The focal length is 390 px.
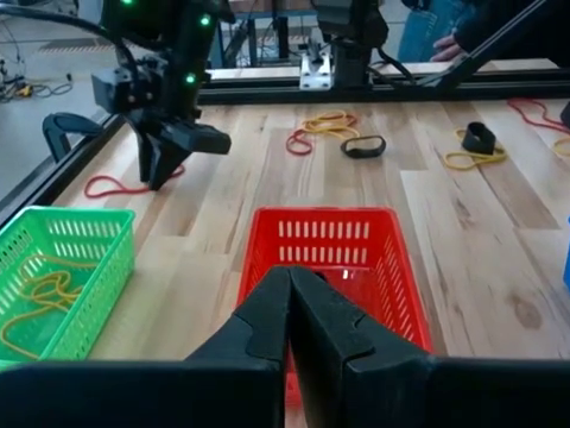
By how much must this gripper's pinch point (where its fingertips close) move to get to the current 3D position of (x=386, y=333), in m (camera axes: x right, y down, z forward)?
(0.016, 0.001, -0.042)

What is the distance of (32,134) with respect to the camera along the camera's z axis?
2.636 m

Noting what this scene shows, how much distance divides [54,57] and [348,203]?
15.917 feet

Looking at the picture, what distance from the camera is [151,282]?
1.102ft

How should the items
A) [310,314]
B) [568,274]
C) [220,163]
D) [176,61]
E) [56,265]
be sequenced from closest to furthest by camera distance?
[310,314], [568,274], [56,265], [176,61], [220,163]

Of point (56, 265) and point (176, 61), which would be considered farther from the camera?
point (176, 61)

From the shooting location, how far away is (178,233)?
0.388m

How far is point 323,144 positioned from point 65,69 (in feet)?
13.702

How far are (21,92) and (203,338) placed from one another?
3.905m

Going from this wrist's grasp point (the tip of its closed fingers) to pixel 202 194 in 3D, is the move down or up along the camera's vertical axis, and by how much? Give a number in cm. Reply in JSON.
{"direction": "up", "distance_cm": 4.3}

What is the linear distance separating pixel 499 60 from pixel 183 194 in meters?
0.680

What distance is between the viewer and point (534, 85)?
604mm

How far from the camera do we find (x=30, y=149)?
245.5 cm

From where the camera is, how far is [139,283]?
0.335 meters

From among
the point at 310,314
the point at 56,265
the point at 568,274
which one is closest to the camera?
the point at 310,314

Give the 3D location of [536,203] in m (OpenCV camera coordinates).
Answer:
(0.253, -0.010, 0.407)

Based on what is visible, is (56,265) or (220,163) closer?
(56,265)

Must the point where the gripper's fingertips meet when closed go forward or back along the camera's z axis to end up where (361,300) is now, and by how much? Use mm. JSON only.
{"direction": "forward", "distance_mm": 205}

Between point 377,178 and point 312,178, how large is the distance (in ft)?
0.240

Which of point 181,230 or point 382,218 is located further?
point 181,230

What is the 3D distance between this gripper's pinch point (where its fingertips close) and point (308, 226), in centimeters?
21.7

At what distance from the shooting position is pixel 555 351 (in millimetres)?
278

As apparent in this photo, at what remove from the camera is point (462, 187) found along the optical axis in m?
0.434

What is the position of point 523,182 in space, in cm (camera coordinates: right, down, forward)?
(25.8, -3.4, 43.8)

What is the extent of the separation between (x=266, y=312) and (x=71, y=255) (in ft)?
1.109

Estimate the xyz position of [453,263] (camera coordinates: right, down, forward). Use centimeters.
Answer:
(14.5, 4.3, 34.6)

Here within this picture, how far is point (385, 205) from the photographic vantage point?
1.357 feet
